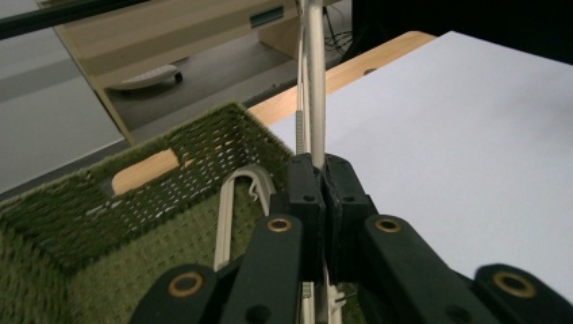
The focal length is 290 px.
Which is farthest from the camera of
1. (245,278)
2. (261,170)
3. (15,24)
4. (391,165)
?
(15,24)

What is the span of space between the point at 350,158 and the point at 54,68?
3.942ft

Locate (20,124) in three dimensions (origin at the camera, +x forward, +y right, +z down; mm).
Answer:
(1090, -993, -137)

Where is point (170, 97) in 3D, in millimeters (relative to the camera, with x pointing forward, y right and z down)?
(1709, -670, -372)

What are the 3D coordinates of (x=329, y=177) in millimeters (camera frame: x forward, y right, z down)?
(94, 14, 5)

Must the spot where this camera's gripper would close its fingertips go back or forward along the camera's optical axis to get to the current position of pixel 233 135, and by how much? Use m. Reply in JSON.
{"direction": "forward", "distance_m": 0.263}

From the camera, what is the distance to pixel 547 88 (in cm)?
50.8

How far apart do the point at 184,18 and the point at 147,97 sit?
61.8 cm

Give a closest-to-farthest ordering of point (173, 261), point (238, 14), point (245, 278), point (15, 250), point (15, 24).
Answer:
point (245, 278)
point (15, 250)
point (173, 261)
point (15, 24)
point (238, 14)

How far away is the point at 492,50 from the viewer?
2.034ft

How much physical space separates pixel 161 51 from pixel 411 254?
1.489 meters

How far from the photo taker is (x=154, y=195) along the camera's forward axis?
351 mm

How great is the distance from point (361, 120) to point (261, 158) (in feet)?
0.698

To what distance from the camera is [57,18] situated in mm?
797

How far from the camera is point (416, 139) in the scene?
1.459 feet

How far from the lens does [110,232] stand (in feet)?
1.123

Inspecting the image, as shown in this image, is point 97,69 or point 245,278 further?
point 97,69

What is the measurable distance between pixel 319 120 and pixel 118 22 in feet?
4.521

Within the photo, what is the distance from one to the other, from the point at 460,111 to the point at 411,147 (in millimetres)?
131

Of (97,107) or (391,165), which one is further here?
(97,107)

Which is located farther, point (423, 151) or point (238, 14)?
point (238, 14)

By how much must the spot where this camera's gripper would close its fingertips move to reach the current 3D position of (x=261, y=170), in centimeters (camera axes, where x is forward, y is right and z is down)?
(26.3, -4.1, 0.6)

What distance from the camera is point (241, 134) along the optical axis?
0.375 metres

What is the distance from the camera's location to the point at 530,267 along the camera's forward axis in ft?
0.972

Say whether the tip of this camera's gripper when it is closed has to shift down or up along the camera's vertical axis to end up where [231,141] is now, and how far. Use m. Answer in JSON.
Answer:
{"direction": "up", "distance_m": 0.033}

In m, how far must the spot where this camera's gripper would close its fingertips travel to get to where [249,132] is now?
0.245

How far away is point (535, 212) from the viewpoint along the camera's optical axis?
13.40 inches
